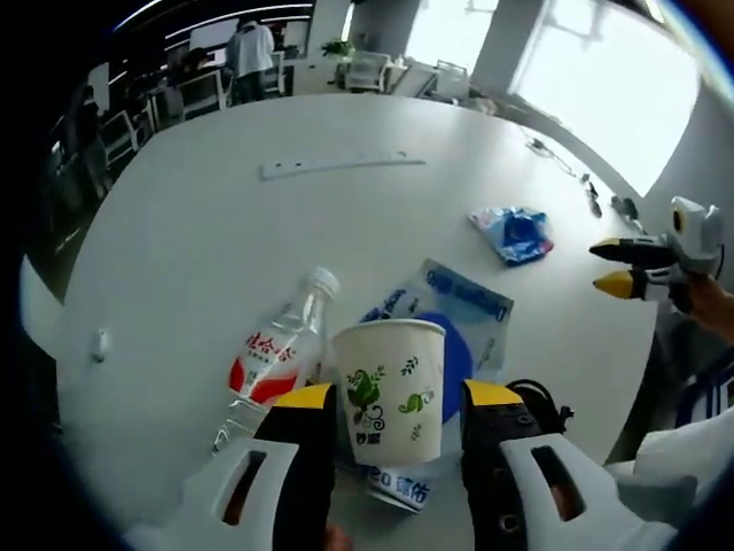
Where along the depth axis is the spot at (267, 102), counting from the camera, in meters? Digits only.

0.573

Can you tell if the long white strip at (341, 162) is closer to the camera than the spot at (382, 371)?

no

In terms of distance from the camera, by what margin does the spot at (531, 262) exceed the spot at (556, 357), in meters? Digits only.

0.086

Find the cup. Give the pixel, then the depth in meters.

(389, 390), 0.118 meters

